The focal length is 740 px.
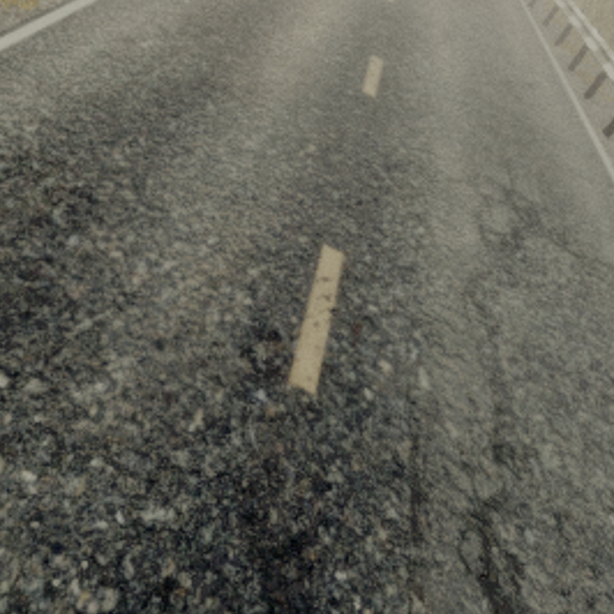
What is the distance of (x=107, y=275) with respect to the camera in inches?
179

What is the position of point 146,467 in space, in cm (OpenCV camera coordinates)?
(-80, 78, 360)

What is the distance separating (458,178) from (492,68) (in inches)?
229

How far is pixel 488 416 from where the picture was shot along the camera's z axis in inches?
208

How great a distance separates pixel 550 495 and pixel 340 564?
1758 millimetres

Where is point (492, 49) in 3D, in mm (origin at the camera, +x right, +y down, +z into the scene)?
(3299, -4859, 14624)

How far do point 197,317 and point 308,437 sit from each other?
3.30ft

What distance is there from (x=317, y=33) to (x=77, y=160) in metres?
6.30

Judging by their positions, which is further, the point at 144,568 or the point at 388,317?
the point at 388,317

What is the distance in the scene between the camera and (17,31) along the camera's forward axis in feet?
22.9

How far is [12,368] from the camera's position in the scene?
12.0 feet

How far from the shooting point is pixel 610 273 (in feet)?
27.3

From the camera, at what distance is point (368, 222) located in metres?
6.70

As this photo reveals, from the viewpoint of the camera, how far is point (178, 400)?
404 centimetres

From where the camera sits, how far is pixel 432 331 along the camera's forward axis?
5.80 m

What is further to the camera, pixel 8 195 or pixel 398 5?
pixel 398 5

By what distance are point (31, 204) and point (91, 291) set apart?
0.94 meters

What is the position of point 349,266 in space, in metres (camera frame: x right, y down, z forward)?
(0.28, -0.33, 5.97)

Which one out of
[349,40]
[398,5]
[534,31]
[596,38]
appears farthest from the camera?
[534,31]

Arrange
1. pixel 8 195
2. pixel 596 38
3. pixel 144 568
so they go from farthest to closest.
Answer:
pixel 596 38
pixel 8 195
pixel 144 568

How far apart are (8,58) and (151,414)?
4.33 meters

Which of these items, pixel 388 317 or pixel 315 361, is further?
pixel 388 317

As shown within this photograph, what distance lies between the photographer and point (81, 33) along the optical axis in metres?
7.53
